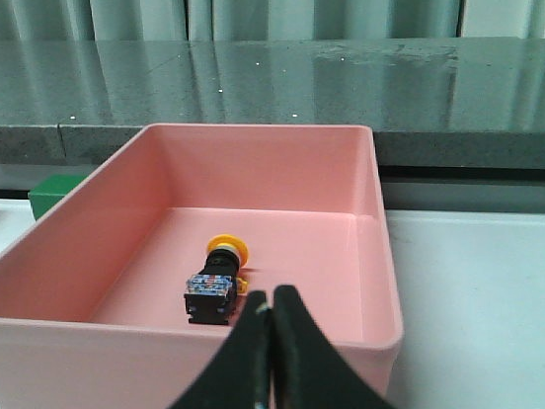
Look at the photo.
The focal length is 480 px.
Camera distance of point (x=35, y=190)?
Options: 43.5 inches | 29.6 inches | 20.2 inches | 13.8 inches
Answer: 20.2 inches
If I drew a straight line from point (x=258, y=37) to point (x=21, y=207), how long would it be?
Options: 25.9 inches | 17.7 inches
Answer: 25.9 inches
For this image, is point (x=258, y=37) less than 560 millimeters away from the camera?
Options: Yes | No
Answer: No
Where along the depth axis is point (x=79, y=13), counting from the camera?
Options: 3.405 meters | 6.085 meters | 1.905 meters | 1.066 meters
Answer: 1.066 meters
